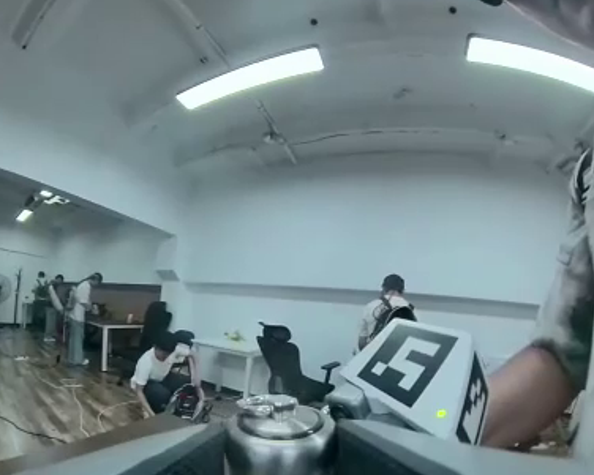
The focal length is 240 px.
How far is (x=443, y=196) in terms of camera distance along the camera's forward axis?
2.497 m

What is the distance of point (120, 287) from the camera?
360.2cm

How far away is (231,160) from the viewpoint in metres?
3.251

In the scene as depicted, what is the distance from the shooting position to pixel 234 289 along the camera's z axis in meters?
2.943

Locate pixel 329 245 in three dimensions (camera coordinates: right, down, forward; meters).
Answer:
(0.363, 0.083, 2.699)

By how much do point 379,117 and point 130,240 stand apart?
4.263 m

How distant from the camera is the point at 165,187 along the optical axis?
311.9 centimetres

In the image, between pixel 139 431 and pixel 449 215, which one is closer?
pixel 139 431

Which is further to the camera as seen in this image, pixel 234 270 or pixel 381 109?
pixel 234 270

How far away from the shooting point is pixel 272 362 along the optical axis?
1895mm

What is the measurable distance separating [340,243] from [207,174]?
2.262m

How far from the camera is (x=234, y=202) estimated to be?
323.7 cm

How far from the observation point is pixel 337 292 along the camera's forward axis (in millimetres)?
2573

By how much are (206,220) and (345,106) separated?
2246 mm

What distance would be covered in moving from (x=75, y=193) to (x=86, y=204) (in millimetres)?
264

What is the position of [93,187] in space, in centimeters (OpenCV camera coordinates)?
(-215.1, -68.5, 215.6)

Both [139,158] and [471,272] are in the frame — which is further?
[139,158]

